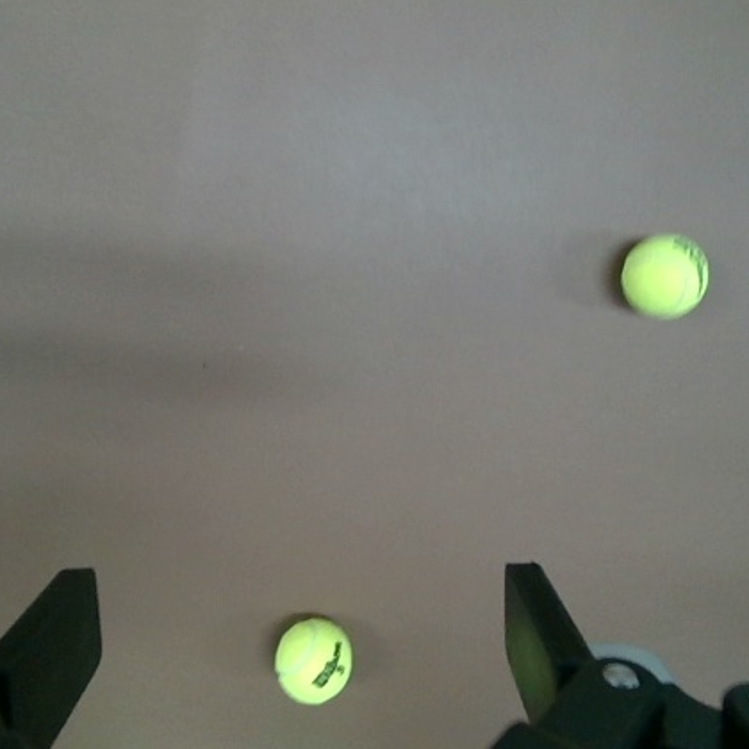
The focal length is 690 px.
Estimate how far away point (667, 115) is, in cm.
58.6
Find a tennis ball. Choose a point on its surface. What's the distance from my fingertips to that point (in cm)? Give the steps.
Where the fingertips would meet: pixel (302, 575), depth ≈ 16.4 cm
Tennis ball: pixel (312, 662), depth ≈ 59.1 cm
Ahead = object depth - fingertip depth = 59.1 - 16.4 = 42.7 cm
Right of the fingertips ≈ -1.9 cm
Down from the fingertips ≈ 23.2 cm
Total distance = √(ahead² + right² + down²) = √(42.7² + (-1.9)² + 23.2²) = 48.6 cm
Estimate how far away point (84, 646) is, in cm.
14.3
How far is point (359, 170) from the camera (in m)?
0.576
